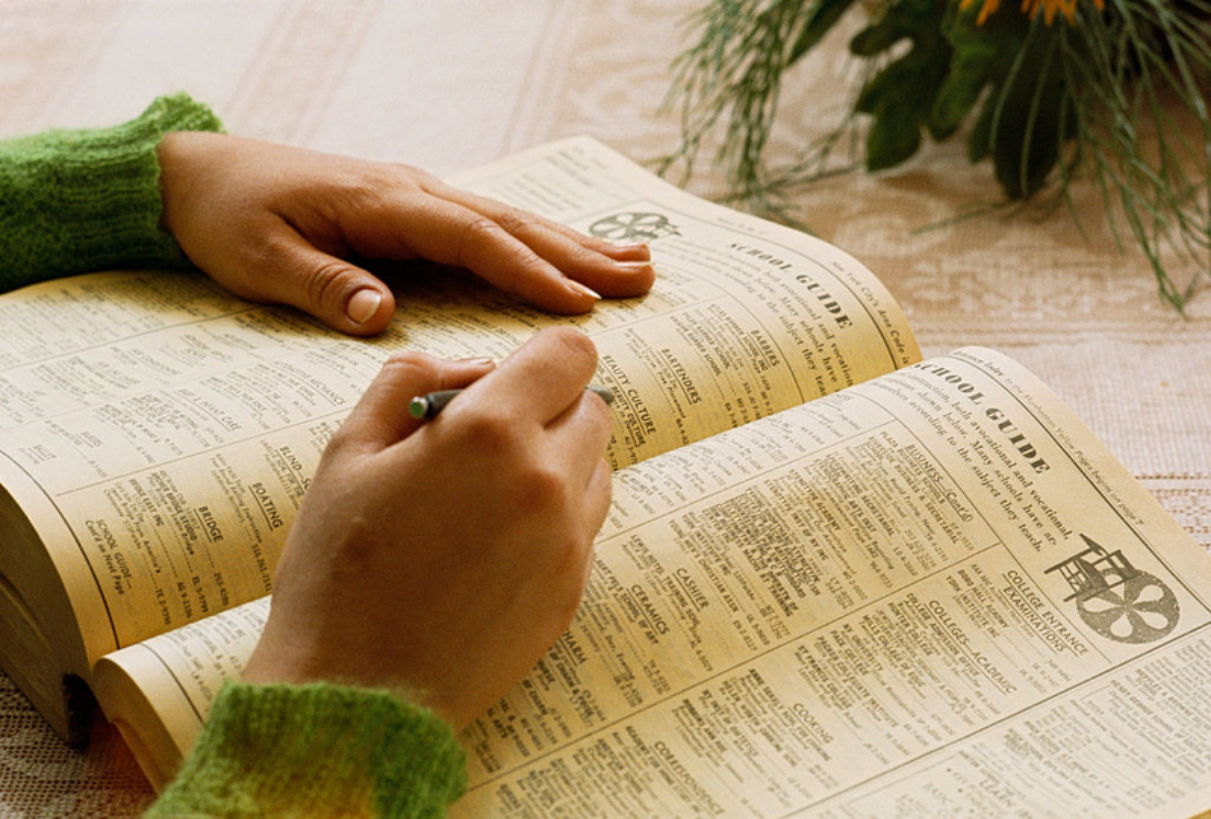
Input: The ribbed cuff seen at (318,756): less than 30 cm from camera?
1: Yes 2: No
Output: 2: No
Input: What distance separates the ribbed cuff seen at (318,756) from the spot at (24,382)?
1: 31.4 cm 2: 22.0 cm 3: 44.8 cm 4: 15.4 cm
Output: 2: 22.0 cm
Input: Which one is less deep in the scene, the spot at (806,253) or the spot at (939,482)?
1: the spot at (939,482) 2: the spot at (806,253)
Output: 1: the spot at (939,482)
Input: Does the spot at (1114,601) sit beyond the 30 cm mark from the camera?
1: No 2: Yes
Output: 2: Yes
